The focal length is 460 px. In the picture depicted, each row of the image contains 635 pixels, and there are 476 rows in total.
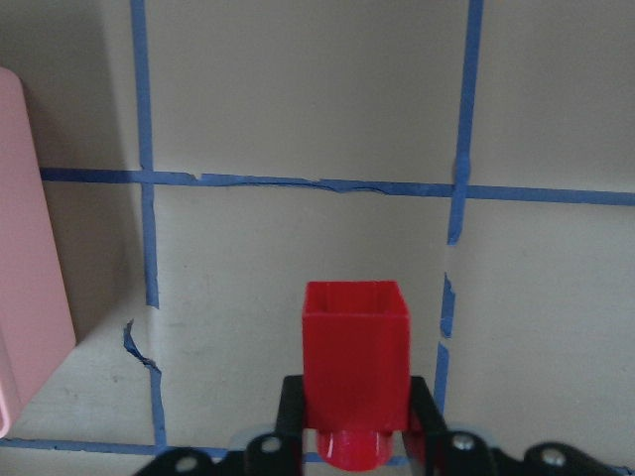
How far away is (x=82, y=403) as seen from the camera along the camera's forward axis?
0.40 meters

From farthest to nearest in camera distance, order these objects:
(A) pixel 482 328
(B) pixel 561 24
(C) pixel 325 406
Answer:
(A) pixel 482 328 > (B) pixel 561 24 > (C) pixel 325 406

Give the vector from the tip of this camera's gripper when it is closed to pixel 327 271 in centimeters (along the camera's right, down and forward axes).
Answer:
(-0.5, -3.1, 20.4)

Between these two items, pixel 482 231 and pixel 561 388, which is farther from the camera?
pixel 561 388

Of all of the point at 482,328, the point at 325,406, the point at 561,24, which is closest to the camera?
the point at 325,406

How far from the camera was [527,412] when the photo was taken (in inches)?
15.35

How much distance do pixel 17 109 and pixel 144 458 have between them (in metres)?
0.30

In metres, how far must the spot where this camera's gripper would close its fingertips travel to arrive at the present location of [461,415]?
0.27

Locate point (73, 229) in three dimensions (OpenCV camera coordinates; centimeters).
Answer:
(-19.2, -0.7, 35.9)

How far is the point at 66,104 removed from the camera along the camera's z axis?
0.34 meters

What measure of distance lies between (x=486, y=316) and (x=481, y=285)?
0.03 m

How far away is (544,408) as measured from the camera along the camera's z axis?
0.39 m

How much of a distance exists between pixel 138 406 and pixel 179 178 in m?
0.20

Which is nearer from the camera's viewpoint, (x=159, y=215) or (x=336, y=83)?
(x=336, y=83)

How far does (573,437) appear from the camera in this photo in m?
0.40

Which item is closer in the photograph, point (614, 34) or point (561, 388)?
point (614, 34)

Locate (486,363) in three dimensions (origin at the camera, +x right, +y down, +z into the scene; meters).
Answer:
(0.138, 0.103, 0.380)

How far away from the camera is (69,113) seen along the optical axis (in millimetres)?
339

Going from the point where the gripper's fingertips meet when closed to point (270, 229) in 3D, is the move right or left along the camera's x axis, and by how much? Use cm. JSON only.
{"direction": "left", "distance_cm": 5.0}

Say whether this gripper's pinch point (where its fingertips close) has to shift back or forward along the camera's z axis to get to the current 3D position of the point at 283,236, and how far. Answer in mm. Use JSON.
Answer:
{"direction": "forward", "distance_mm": 198}

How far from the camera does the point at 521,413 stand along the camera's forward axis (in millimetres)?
390

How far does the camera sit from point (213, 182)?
1.145 ft

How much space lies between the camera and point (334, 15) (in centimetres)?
32.0

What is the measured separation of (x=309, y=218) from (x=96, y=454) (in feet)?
0.94

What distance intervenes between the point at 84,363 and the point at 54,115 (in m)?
0.20

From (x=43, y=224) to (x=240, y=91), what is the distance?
17.8cm

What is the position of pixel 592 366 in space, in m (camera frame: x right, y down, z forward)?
(0.225, 0.106, 0.379)
